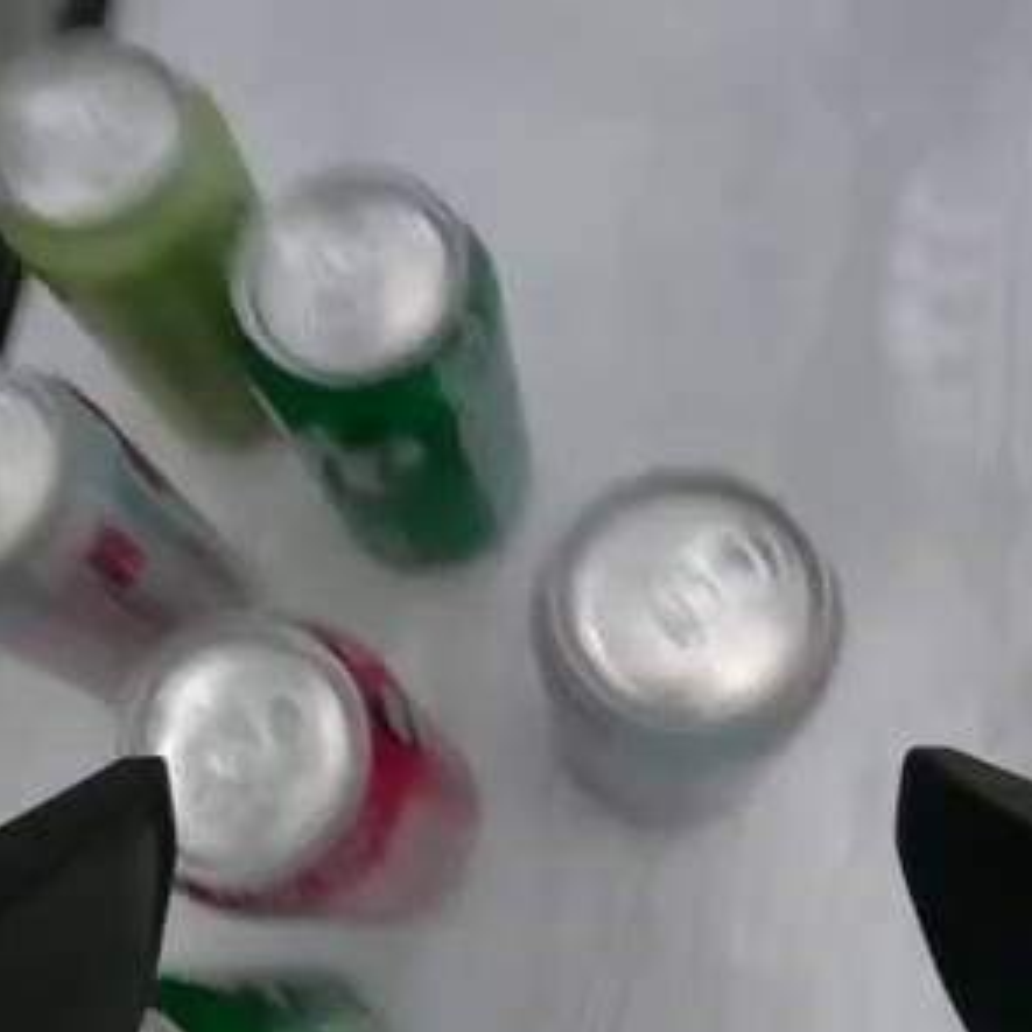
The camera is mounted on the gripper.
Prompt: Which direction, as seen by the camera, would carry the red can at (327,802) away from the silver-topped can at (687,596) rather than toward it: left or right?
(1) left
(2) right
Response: 1

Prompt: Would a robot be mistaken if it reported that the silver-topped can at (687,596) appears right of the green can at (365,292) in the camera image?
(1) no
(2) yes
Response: 1

